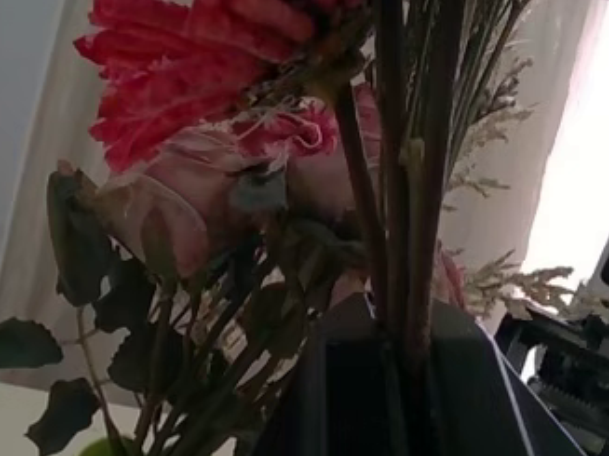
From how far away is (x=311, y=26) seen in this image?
8.6 centimetres

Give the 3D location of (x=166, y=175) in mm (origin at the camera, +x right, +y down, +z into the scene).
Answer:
(-33, -12, 178)

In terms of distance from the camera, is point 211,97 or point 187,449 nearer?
point 211,97

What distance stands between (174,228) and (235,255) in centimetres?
1.7

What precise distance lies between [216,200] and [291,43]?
9.3 cm

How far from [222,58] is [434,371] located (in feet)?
0.151

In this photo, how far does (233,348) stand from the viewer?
20.1 centimetres

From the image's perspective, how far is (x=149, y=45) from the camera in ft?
0.317

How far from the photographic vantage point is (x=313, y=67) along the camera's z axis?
0.089 meters

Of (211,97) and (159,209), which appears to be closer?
(211,97)

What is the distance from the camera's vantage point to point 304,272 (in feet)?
0.570

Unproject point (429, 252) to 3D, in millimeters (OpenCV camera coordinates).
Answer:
(13, 3, 78)

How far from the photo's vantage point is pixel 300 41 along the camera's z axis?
86mm

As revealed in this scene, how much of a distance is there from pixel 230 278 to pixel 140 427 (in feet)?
0.191

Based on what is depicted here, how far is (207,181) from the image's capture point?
177 millimetres

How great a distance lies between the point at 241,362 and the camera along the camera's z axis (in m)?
0.202

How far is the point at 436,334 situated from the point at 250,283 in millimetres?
117

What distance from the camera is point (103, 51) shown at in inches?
4.00

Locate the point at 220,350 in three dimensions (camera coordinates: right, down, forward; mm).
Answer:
(-23, 34, 202)

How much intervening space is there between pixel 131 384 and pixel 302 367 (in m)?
0.145
